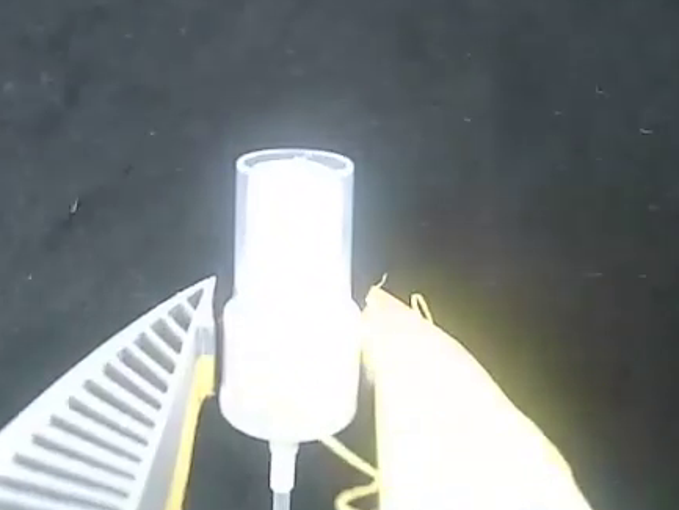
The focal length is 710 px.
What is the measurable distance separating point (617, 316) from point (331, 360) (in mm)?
87

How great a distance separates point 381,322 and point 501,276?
57 mm

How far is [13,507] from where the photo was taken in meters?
0.080

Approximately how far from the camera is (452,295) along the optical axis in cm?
17.2

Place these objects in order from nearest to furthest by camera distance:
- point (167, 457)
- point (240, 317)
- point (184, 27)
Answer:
point (167, 457) → point (240, 317) → point (184, 27)

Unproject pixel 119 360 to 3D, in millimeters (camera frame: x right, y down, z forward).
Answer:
(-33, 16, 105)

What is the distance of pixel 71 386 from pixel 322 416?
0.042 meters

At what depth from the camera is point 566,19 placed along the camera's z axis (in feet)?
0.564

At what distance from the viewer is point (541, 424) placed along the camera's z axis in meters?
0.175

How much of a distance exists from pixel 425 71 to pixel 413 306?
57 millimetres

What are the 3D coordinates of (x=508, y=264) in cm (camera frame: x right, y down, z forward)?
(4.0, 0.2, 17.3)

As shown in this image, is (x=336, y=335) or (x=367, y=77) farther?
(x=367, y=77)

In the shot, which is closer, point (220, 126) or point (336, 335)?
point (336, 335)

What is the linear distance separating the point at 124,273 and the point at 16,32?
0.208 ft

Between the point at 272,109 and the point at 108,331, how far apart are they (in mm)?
65

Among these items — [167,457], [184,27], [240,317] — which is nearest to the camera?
[167,457]

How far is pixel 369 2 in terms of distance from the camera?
16.9 cm

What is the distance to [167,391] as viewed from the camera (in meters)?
0.102

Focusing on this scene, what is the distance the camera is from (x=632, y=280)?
0.175 meters

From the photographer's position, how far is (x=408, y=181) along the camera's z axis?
0.171 m

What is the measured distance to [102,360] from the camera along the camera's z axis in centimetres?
10.5

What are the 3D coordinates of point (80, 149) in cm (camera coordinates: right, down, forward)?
(-6.2, -2.5, 16.5)

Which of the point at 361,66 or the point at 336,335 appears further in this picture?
the point at 361,66
